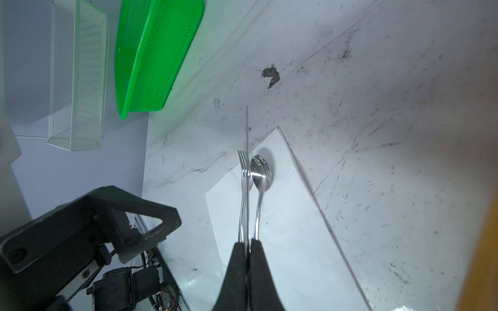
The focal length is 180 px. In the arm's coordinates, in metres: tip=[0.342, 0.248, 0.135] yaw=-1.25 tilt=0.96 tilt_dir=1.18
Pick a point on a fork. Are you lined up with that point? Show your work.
Fork: pixel (242, 156)
Going straight down, the gripper lands at: (328, 213)
Error right in the image ≈ -0.118 m
Error up in the image ≈ 0.059 m
Image right, in the arm's axes = (cos(yaw), sin(yaw)) = (cos(-1.25), sin(-1.25)) = (0.315, -0.949)
Image up, in the arm's axes = (-sin(yaw), cos(yaw)) = (0.949, 0.315)
Move = error right × image right + error up × image up = -0.118 × (0.315, -0.949) + 0.059 × (0.949, 0.315) = (0.019, 0.131) m
New position = tip + move = (0.342, 0.248) + (0.019, 0.131) = (0.361, 0.379) m
Distance to move = √(0.019² + 0.131²) = 0.132 m
Lined up (within 0.02 m)? 0.132 ≥ 0.02, so no
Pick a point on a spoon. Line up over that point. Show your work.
Spoon: pixel (260, 169)
Going straight down, the gripper lands at: (328, 213)
Error right in the image ≈ -0.081 m
Error up in the image ≈ 0.041 m
Image right, in the arm's axes = (cos(yaw), sin(yaw)) = (cos(-1.25), sin(-1.25)) = (0.315, -0.949)
Image up, in the arm's axes = (-sin(yaw), cos(yaw)) = (0.949, 0.315)
Move = error right × image right + error up × image up = -0.081 × (0.315, -0.949) + 0.041 × (0.949, 0.315) = (0.013, 0.090) m
New position = tip + move = (0.342, 0.248) + (0.013, 0.090) = (0.355, 0.338) m
Distance to move = √(0.013² + 0.090²) = 0.091 m
Lined up already (within 0.02 m)? 0.091 ≥ 0.02, so no
